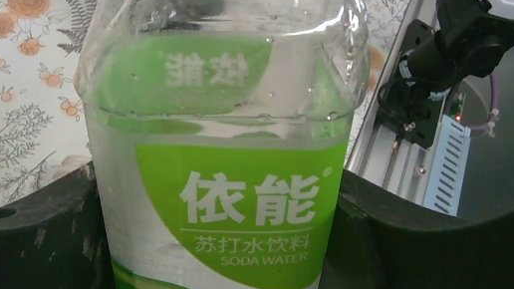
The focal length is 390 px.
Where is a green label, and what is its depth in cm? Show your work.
Location: (250, 210)
Opposite edges: (161, 219), (332, 216)
Span in pixels = √((332 − 161)² + (219 − 216)²) = 171 px
Actual span ≈ 3.5 cm
Distance from the camera = focal length × actual span ÷ span in pixels = 390 × 3.5 ÷ 171 = 8.0 cm
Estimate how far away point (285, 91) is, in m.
0.066
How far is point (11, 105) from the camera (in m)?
0.348
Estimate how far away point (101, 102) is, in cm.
7.0
